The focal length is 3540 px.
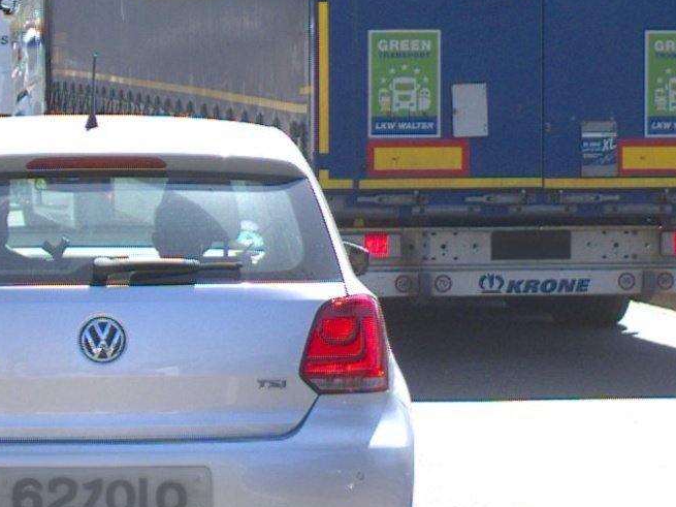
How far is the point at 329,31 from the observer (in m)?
19.4

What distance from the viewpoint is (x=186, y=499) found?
8.71 metres

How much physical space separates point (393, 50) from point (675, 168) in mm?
1700

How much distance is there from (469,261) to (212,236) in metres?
10.4

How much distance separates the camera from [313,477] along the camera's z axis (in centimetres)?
876

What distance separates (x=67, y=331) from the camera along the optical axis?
874 cm

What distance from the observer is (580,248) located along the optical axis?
19543 millimetres

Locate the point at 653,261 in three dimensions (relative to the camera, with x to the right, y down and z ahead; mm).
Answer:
(1747, 46, 19667)

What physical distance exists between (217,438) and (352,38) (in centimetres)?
1047

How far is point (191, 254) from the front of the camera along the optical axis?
8846 millimetres

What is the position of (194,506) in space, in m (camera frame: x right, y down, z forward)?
(-0.35, 0.62, 8.70)

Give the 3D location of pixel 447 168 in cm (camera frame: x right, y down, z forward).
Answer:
(59, -45, 1915)

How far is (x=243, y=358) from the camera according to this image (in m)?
8.78

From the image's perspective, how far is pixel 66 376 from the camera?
28.6 feet

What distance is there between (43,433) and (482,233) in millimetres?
15374

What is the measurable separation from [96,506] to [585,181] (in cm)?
1082

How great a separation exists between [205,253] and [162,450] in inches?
53.5

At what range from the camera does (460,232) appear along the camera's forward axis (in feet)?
75.7
